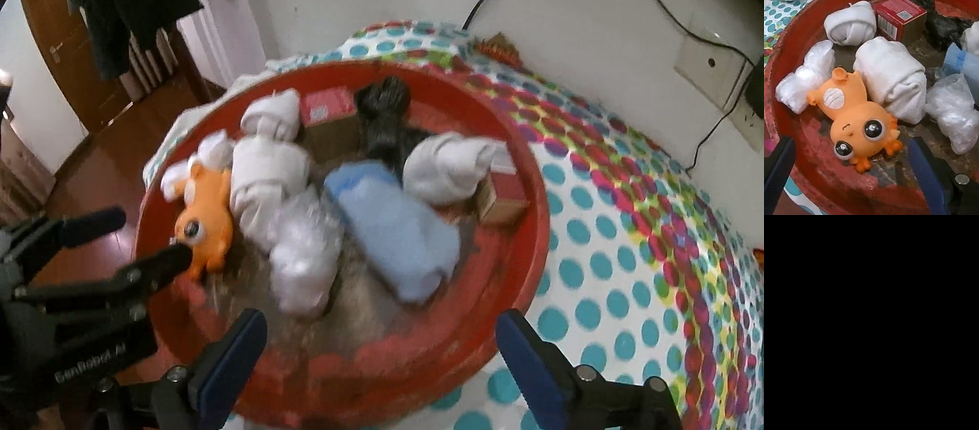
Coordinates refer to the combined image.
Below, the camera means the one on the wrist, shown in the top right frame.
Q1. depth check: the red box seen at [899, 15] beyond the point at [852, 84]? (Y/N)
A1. Y

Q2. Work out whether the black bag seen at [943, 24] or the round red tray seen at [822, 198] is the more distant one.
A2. The black bag is the more distant one.

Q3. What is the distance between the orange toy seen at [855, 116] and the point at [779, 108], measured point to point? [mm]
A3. Around 76 millimetres.

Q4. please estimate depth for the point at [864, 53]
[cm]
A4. 17.5 centimetres.

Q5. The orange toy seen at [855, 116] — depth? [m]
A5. Roughly 0.152 metres from the viewpoint.

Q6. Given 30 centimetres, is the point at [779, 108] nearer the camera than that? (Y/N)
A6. Y

